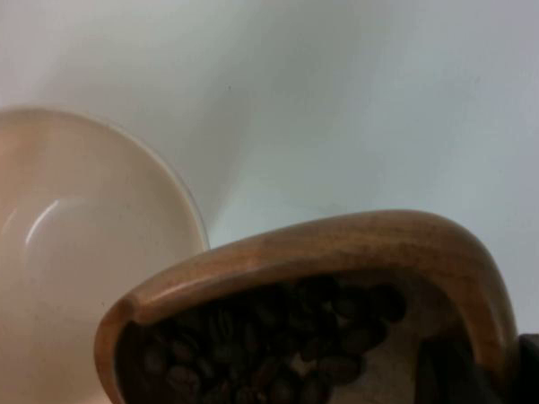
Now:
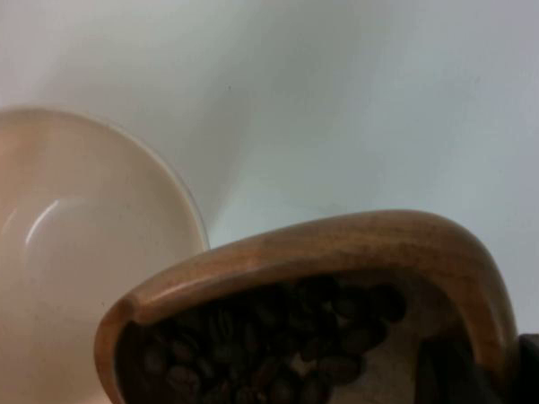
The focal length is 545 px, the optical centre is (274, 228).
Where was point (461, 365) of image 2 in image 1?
on the gripper
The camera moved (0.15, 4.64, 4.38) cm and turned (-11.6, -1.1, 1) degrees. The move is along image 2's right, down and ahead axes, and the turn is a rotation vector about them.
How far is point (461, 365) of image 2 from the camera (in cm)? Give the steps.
Match in image 1: it moves with the camera, so can't triangulate
Depth by eye ≈ 10.1 cm
